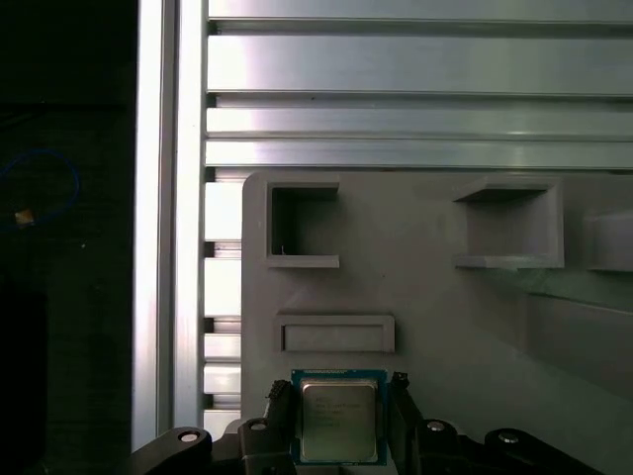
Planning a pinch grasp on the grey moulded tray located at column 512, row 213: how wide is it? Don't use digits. two inches
